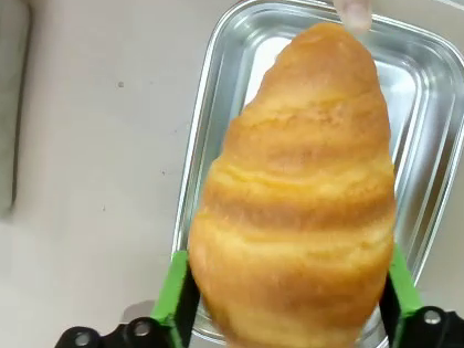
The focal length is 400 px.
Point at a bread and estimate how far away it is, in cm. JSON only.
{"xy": [293, 214], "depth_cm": 9.6}
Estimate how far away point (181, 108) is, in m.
0.234
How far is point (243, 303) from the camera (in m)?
0.101
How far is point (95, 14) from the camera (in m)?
0.227
